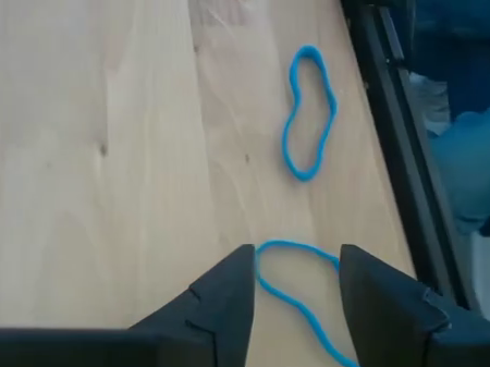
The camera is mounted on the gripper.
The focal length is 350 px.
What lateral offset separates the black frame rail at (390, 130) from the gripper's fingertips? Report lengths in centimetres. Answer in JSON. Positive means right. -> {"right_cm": 6.1}
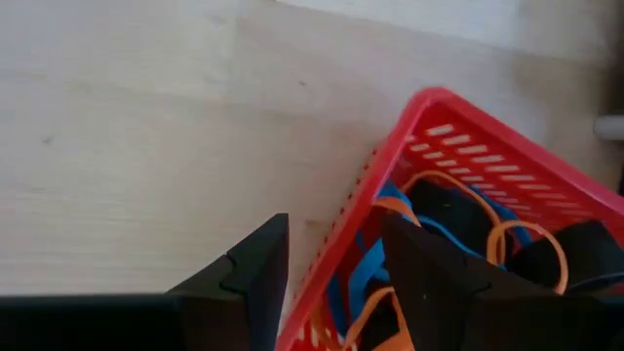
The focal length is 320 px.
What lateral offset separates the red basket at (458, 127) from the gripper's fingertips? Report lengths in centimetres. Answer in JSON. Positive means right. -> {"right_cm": 3.6}
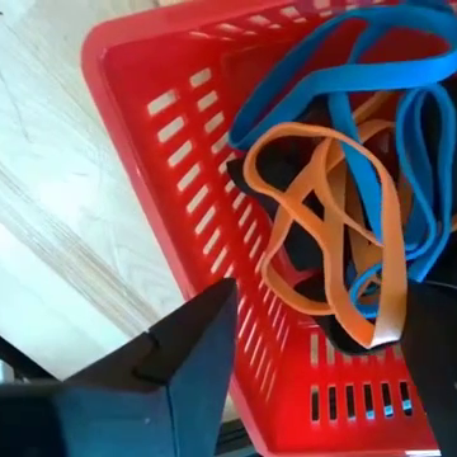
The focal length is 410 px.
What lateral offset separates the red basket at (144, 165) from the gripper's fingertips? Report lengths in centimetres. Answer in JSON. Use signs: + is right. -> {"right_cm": -4.3}
